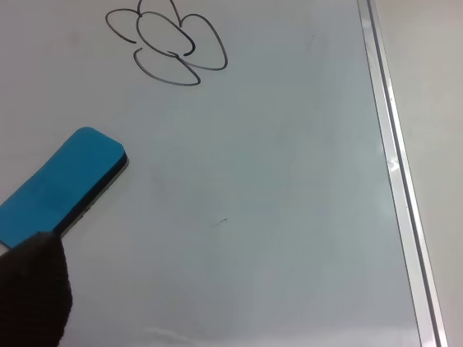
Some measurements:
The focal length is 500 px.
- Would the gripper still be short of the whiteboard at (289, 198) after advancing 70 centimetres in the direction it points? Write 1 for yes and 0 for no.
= 0
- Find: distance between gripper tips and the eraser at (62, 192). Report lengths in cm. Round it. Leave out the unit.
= 33
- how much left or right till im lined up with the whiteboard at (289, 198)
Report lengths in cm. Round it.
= right 3
